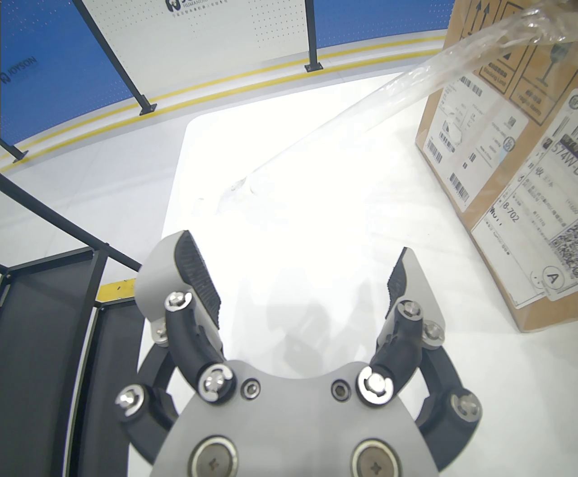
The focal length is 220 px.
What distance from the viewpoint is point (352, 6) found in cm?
150.4

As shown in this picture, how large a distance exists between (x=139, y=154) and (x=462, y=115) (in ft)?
6.25

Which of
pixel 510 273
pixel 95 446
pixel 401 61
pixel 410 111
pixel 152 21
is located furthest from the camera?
pixel 401 61

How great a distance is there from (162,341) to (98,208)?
1.65 m

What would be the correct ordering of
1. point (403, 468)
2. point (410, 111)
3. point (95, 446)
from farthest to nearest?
point (95, 446) > point (410, 111) > point (403, 468)

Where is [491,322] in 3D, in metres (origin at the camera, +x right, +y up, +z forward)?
(0.156, -0.066, 0.160)

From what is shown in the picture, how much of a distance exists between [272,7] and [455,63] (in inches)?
83.69

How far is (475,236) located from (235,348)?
236mm

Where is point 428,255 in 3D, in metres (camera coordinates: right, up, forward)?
(0.125, -0.016, 0.197)

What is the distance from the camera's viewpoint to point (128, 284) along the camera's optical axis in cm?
87.6

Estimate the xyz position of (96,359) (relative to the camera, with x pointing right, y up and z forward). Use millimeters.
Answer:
(-681, -418, 692)

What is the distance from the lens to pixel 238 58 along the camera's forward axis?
1.77m

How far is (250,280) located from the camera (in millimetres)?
212

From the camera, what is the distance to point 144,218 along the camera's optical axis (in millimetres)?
1133

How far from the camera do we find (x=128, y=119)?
1.79 m

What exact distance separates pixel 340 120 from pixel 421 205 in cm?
13.4

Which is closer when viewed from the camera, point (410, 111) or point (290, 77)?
point (410, 111)

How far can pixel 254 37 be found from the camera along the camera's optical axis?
1.65 m

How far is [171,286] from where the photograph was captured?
8.3cm

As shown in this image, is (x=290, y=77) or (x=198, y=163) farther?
(x=290, y=77)

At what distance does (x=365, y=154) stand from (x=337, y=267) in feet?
0.54

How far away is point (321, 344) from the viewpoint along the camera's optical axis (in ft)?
0.57

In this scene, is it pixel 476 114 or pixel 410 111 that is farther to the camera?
pixel 410 111
